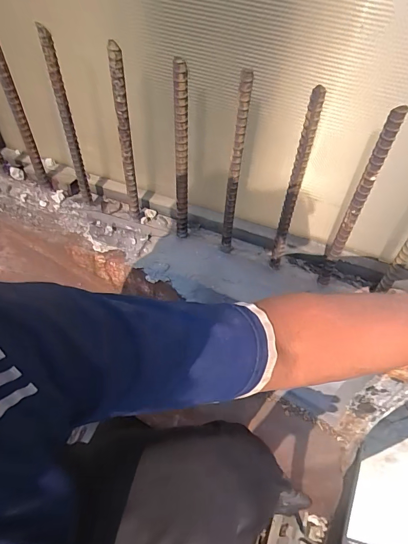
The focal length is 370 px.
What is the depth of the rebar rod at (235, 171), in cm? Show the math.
Endpoints: (248, 68), (225, 251)
Actual size ≈ 30.7 cm
Apparent size = √((248 − 225)² + (251 − 68)²) = 184 px
Depth = focal length × actual size ÷ apparent size = 370 × 30.7 ÷ 184 = 61.7 cm
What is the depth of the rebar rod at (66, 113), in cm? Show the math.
Endpoints: (42, 24), (89, 204)
Actual size ≈ 33.6 cm
Apparent size = √((89 − 42)² + (204 − 24)²) = 186 px
Depth = focal length × actual size ÷ apparent size = 370 × 33.6 ÷ 186 = 66.8 cm
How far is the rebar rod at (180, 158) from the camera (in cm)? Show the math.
Endpoints: (180, 57), (179, 237)
Actual size ≈ 30.7 cm
Apparent size = √((180 − 179)² + (237 − 57)²) = 180 px
Depth = focal length × actual size ÷ apparent size = 370 × 30.7 ÷ 180 = 63.1 cm
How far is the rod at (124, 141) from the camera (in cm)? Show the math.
Endpoints: (113, 39), (135, 219)
Actual size ≈ 31.5 cm
Apparent size = √((135 − 113)² + (219 − 39)²) = 181 px
Depth = focal length × actual size ÷ apparent size = 370 × 31.5 ÷ 181 = 64.4 cm
